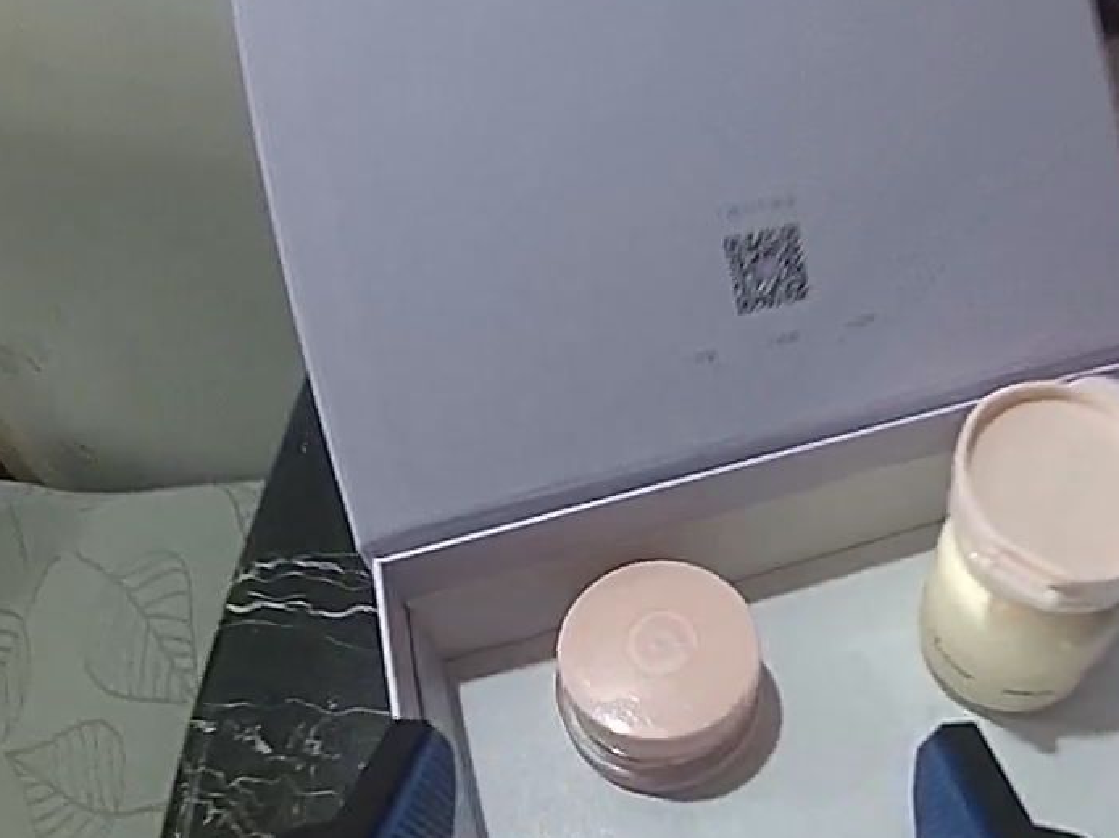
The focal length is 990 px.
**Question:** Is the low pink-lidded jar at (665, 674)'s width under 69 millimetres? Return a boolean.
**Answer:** True

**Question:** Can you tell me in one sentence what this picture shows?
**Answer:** A gripper reaches over an open pale box holding two pink-topped containers, with the box resting on a black surface with white veins.

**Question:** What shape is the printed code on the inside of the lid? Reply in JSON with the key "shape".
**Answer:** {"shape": "square"}

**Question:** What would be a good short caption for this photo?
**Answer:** Two containers in an open box

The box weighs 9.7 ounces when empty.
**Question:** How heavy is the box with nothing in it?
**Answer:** The empty box weighs 9.7 ounces.

